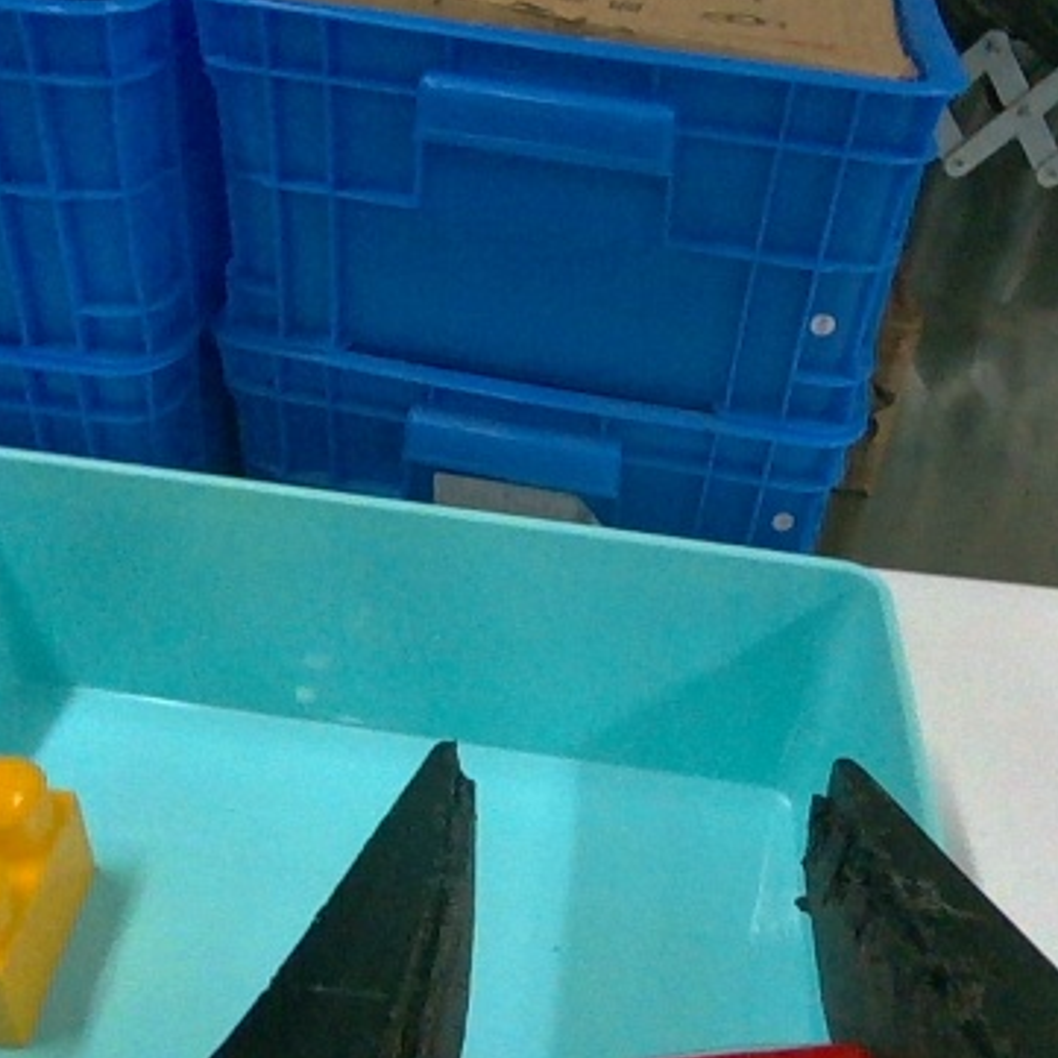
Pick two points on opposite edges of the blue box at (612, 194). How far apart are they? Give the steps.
Real size ≈ 30.2 cm
Edge pixels: (233, 224), (922, 171)
Size in the image = √((922 − 233)² + (224 − 171)²) = 691 px
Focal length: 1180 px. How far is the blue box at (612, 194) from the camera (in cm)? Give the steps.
Distance = focal length × real size / size in the image = 1180 × 30.2 / 691 = 51.6 cm
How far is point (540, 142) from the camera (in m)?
0.47
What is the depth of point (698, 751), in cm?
41.9
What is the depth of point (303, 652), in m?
0.42
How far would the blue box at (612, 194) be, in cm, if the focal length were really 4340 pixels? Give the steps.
Distance = focal length × real size / size in the image = 4340 × 30.2 / 691 = 189.7 cm
